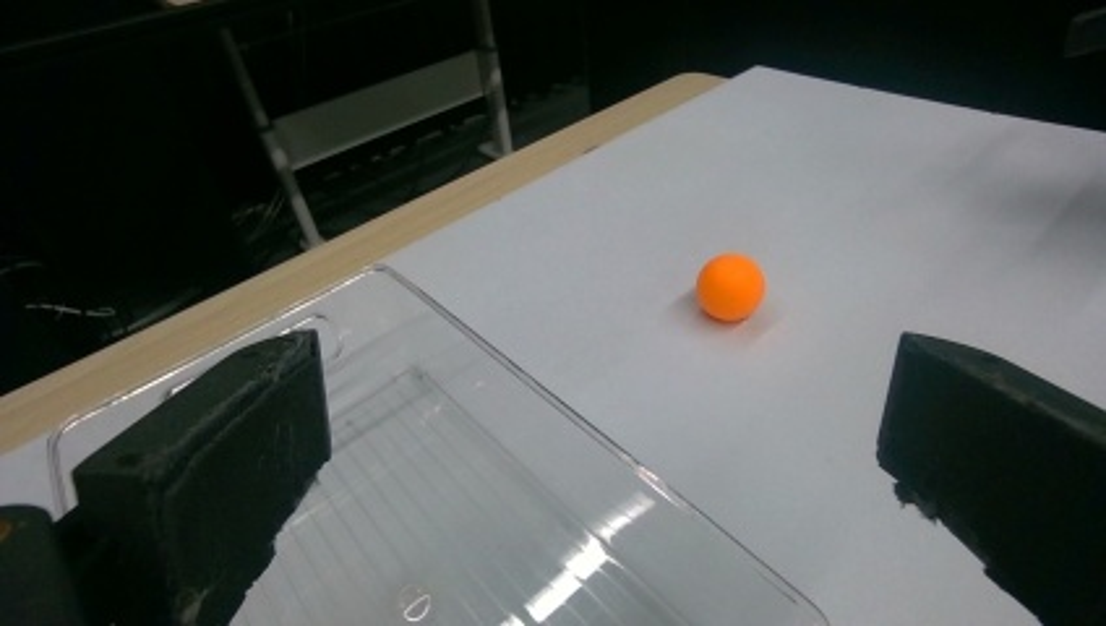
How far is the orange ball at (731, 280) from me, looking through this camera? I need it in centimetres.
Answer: Approximately 33.2 cm.
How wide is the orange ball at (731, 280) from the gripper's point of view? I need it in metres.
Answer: Approximately 0.040 m.
